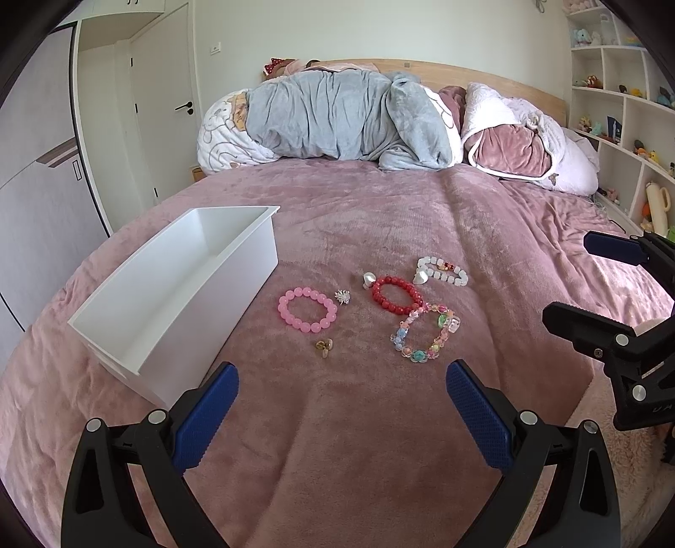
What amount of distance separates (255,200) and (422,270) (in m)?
0.520

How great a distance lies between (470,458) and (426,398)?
7.1cm

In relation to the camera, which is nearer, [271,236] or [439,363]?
[439,363]

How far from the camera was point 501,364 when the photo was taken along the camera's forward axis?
24.0cm

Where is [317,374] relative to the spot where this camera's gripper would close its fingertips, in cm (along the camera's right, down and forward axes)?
(-2.2, 5.0, 12.1)

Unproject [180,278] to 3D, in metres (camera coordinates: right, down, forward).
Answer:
(-0.269, -0.021, 0.379)

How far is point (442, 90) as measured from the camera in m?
0.806

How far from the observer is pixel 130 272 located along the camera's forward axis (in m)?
0.272

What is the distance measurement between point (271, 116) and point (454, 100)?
2.422ft

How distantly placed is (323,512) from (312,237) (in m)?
0.420

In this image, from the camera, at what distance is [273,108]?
819mm

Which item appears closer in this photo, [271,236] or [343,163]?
[271,236]

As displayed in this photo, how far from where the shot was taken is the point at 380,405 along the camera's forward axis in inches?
8.31

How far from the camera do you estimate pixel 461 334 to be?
26.4cm

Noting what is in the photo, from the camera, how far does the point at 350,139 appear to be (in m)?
0.890

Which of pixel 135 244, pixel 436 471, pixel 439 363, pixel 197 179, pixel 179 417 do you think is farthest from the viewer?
pixel 197 179

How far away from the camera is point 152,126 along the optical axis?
1.513 m

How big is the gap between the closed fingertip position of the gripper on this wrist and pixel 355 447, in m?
0.109

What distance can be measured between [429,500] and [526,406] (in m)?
0.138

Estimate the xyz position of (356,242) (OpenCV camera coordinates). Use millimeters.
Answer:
(28, -82, 438)

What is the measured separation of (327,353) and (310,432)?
0.292 ft

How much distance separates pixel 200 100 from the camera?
1358 millimetres

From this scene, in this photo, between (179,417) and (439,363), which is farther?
(439,363)

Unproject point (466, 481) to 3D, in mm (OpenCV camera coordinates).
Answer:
(102, 153, 148)

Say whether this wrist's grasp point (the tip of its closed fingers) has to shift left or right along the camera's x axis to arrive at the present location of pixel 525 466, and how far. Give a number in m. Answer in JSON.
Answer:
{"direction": "right", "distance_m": 0.048}

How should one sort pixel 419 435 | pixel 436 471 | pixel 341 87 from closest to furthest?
1. pixel 436 471
2. pixel 419 435
3. pixel 341 87

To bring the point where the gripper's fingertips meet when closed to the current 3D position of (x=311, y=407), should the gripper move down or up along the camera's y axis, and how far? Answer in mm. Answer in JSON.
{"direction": "down", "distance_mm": 74}
